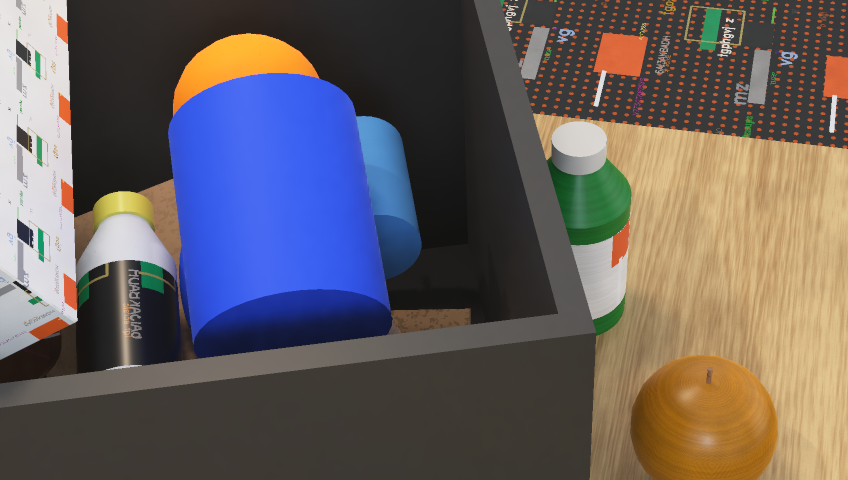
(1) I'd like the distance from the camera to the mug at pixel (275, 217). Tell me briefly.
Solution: Looks like 28.2 inches.
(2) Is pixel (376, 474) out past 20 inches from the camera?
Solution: yes
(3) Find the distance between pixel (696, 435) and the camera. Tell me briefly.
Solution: Pixel (696, 435) sits about 33.2 inches away.
